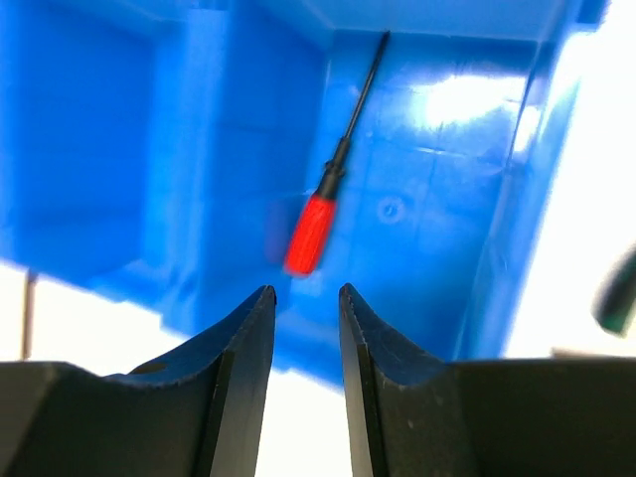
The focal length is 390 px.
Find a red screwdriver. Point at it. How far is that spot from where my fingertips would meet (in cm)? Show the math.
Where the fingertips would meet: at (306, 292), depth ≈ 14.9 cm
Red screwdriver: at (310, 236), depth ≈ 26.7 cm
Forward = object depth - fingertip depth = 26.7 - 14.9 = 11.8 cm
Right of the fingertips ≈ -0.1 cm
Down from the fingertips ≈ -2.3 cm
Straight-line distance = √(forward² + right² + down²) = √(11.8² + (-0.1)² + (-2.3)²) = 12.0 cm
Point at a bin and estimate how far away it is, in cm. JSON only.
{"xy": [197, 164], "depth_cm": 18.7}
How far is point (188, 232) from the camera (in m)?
0.195
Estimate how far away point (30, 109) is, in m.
0.245
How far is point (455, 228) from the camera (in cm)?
24.9
